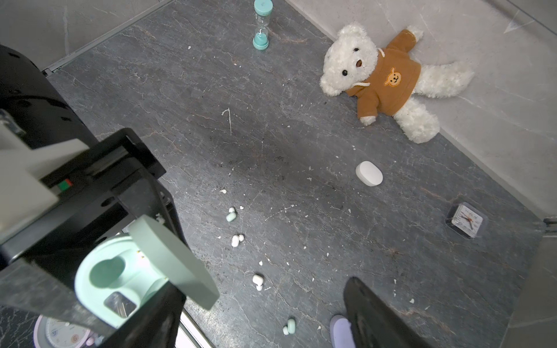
> Assuming camera axes x right, y down, z forward, what's the position vector of the earbuds with respect to the gripper fingertips, in meters?
[-0.072, 0.031, 0.310]
